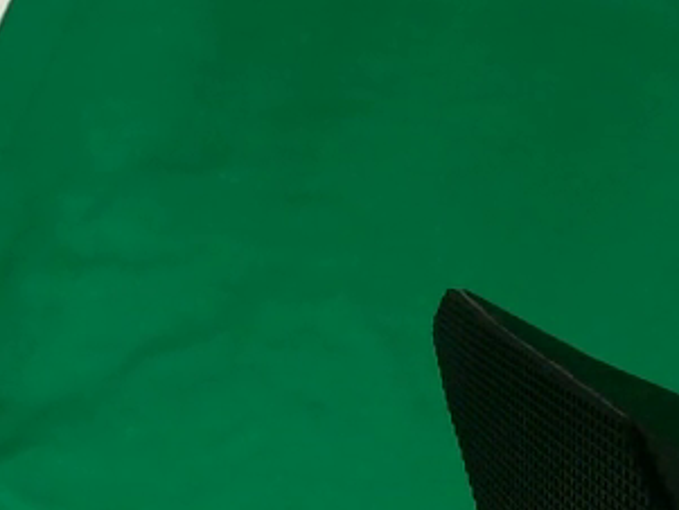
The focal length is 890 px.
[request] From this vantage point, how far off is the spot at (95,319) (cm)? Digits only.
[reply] 34.5
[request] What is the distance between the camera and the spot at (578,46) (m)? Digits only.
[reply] 0.307
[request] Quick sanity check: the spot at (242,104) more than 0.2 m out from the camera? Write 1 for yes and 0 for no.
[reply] 1
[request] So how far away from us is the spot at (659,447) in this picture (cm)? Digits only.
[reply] 9.2
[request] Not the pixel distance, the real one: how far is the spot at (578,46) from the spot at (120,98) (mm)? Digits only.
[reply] 163
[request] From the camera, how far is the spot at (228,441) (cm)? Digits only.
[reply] 34.7
